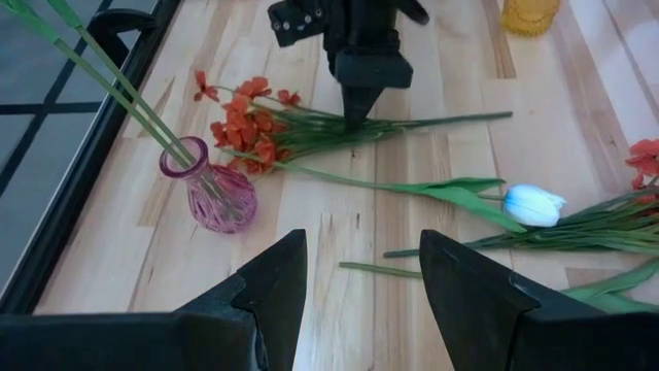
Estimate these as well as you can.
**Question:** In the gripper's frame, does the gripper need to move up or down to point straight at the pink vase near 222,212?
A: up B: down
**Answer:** B

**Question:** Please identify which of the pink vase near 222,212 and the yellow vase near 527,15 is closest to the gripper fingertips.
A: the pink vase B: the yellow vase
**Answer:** A

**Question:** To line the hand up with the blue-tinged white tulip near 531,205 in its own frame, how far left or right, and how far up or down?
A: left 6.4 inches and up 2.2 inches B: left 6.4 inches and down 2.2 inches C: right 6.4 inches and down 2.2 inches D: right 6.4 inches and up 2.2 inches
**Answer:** C

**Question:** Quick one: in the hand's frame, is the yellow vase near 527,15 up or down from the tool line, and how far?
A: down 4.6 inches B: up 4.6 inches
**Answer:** B

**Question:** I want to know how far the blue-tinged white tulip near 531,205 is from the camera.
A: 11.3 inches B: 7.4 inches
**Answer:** A

